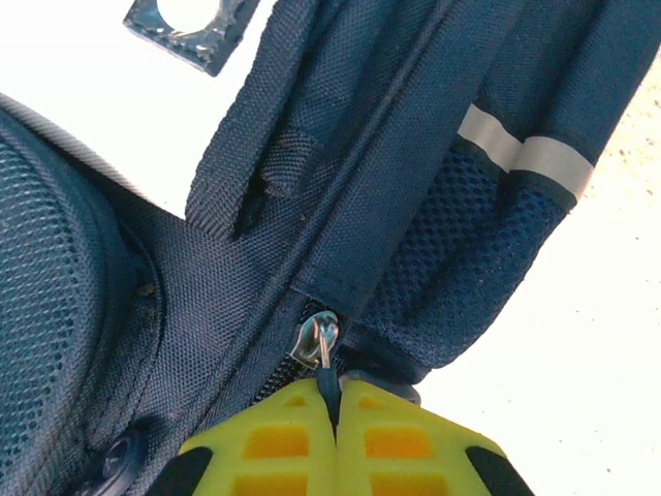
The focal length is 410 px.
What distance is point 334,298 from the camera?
103 millimetres

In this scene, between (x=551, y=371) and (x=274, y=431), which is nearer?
(x=274, y=431)

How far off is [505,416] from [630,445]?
6.0 cm

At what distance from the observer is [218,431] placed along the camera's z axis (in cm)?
6.8

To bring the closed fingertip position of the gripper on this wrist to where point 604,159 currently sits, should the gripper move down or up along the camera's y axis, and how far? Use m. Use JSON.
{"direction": "up", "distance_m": 0.079}

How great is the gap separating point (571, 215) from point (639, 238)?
3.3 centimetres

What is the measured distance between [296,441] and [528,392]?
0.167 m

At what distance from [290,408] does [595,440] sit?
0.628 ft

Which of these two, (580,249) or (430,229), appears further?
(580,249)

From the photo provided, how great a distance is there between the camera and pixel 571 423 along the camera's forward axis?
19.6 cm

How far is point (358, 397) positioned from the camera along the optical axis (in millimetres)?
81

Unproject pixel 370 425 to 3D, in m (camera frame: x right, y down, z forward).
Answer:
(0.007, 0.030, 0.070)

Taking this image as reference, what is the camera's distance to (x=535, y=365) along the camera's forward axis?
0.197 meters

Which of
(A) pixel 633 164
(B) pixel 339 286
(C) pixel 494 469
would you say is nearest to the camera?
(C) pixel 494 469

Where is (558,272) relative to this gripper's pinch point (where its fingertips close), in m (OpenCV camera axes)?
(0.108, -0.025, 0.101)

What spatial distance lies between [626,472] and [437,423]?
19.2cm

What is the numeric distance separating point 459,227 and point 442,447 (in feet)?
0.217

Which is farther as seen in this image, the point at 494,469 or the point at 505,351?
the point at 505,351

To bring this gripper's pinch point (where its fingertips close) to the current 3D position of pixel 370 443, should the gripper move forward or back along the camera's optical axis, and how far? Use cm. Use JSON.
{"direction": "back", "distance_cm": 2.4}

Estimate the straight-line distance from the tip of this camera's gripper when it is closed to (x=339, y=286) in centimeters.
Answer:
2.8

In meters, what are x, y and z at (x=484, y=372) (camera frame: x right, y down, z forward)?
(0.076, 0.060, 0.199)

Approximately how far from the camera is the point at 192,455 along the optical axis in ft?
0.199

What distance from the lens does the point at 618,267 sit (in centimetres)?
19.1

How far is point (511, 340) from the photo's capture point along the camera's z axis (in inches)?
7.78

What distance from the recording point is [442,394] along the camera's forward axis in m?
0.202

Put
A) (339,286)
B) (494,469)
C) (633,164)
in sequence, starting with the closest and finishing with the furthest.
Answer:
1. (494,469)
2. (339,286)
3. (633,164)

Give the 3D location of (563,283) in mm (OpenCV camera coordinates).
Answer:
(112, 15, 194)
